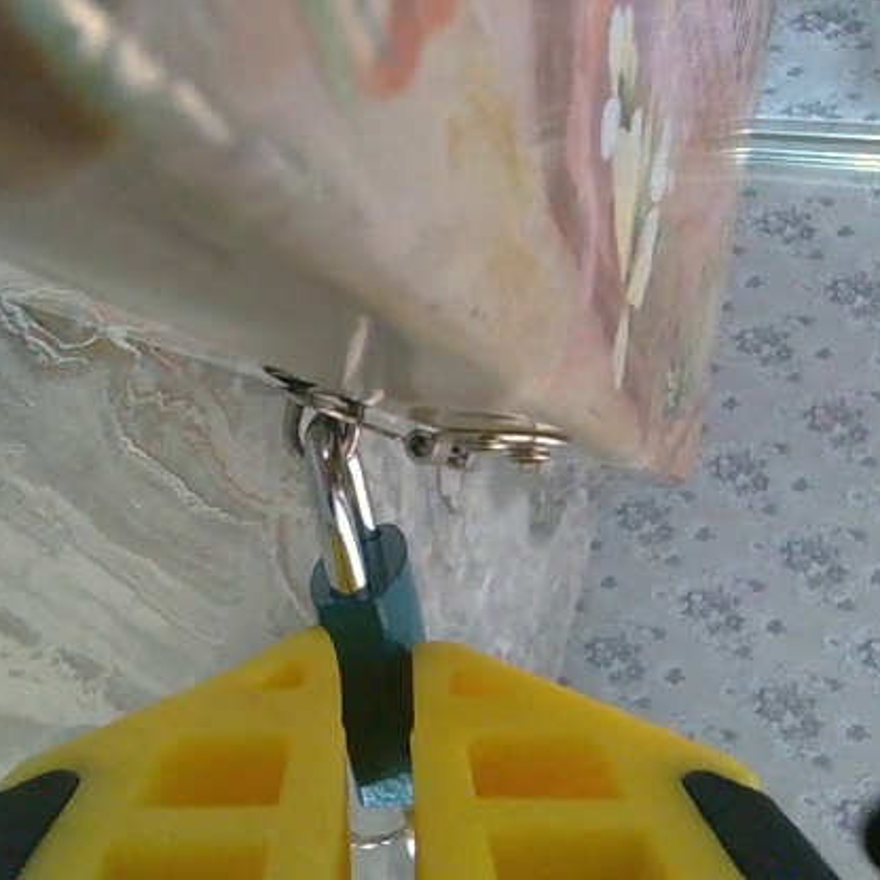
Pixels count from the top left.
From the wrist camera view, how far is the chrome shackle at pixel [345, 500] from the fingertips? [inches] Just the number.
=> 0.9
